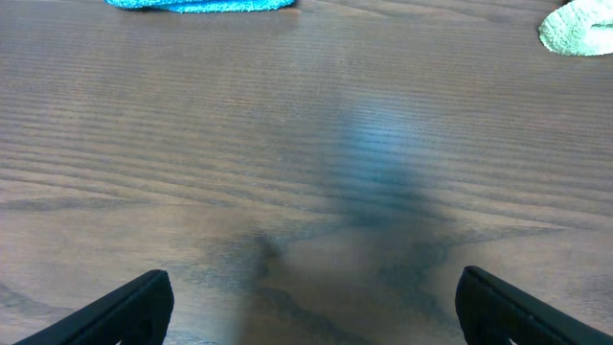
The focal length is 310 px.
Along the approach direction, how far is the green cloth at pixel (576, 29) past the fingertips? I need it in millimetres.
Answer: About 193 mm.
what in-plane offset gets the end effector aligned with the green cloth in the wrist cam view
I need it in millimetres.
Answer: Adjust 207 mm to the right and 67 mm up.
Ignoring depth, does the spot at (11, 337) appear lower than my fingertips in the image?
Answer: Yes.
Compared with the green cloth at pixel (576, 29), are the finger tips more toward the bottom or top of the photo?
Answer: The finger tips are nearer the bottom of the photo than the green cloth at pixel (576, 29).
